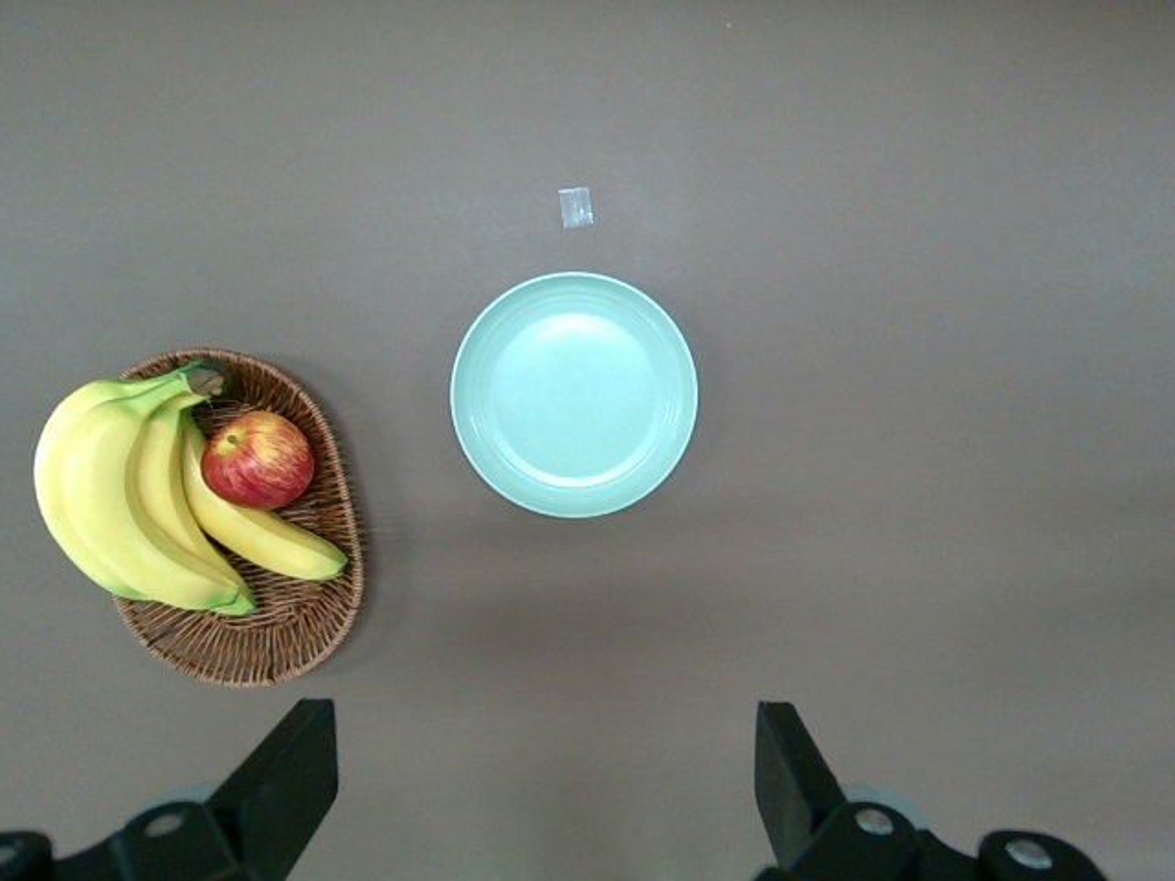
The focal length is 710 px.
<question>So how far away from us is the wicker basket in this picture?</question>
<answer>598 mm.</answer>
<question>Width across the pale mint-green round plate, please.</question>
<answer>197 mm.</answer>
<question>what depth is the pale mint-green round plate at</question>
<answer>590 mm.</answer>
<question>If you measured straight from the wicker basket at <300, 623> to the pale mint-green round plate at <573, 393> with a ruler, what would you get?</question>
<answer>301 mm.</answer>
